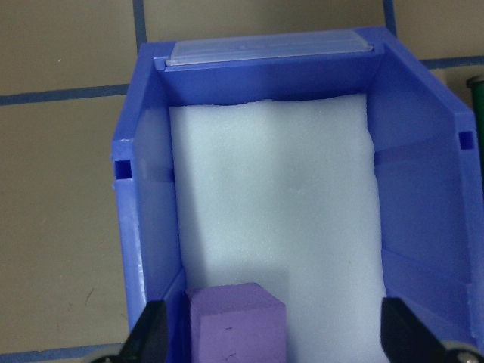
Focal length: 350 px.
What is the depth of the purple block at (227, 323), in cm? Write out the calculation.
Real span ~ 6.5 cm
Edge pixels: (190, 324), (285, 322)
Span in pixels = sqrt((285 - 190)**2 + (324 - 322)**2) = 95 px
Depth = focal length * real span / span in pixels = 350 * 6.5 / 95 = 23.9 cm
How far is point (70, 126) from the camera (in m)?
0.326
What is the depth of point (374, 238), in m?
0.302
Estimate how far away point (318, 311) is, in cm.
29.7
